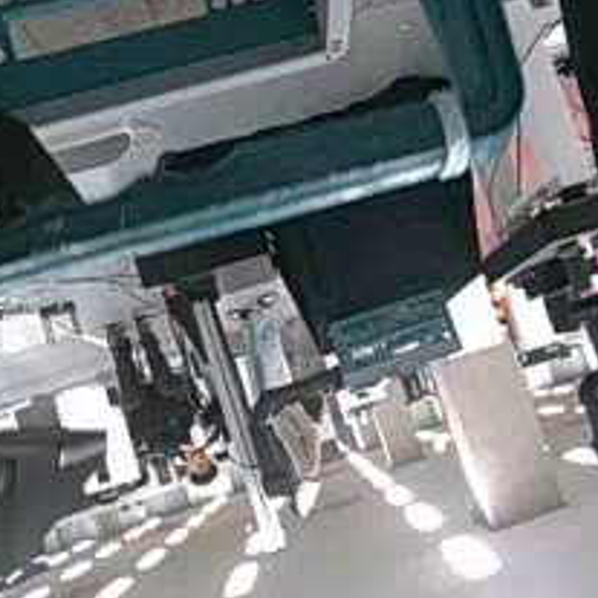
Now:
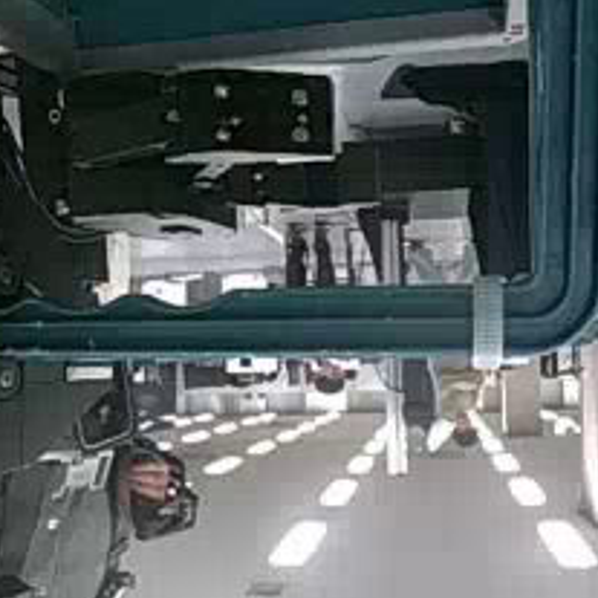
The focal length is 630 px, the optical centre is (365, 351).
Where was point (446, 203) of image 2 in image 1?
[251, 271]
